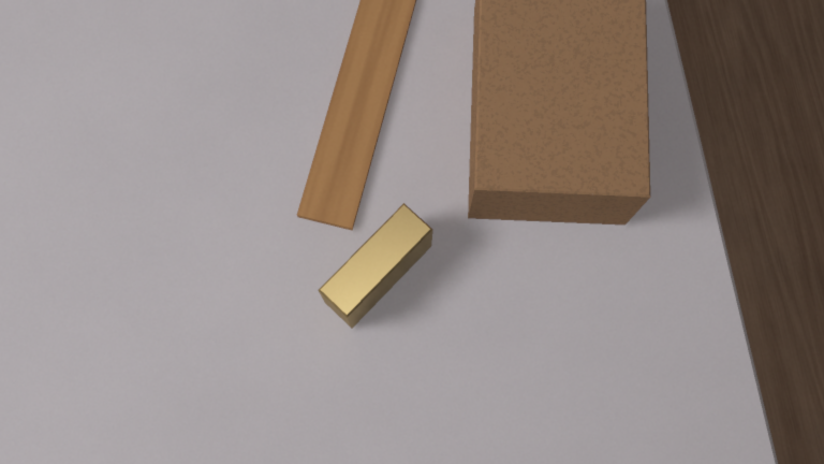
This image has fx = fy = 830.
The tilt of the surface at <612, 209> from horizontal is 90°.
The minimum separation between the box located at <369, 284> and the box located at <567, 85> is 21 millimeters.
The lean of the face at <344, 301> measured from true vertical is 90°.
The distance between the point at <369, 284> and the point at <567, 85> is 115 millimeters.
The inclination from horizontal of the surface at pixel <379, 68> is 0°.
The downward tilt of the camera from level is 75°.
